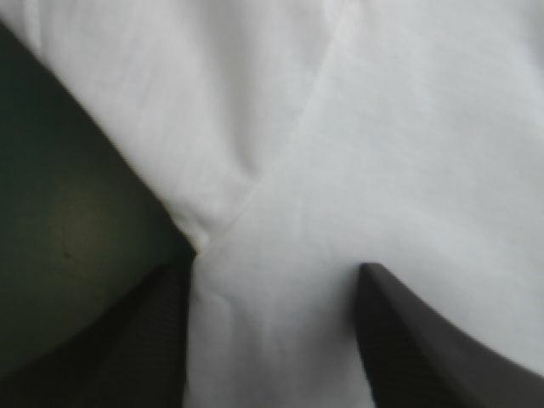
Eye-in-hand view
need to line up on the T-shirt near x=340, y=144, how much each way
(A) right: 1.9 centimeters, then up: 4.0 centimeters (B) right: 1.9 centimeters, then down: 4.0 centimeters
A
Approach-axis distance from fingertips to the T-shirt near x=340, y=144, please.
1.3 centimeters
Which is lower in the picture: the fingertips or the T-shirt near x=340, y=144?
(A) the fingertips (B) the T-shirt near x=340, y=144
A
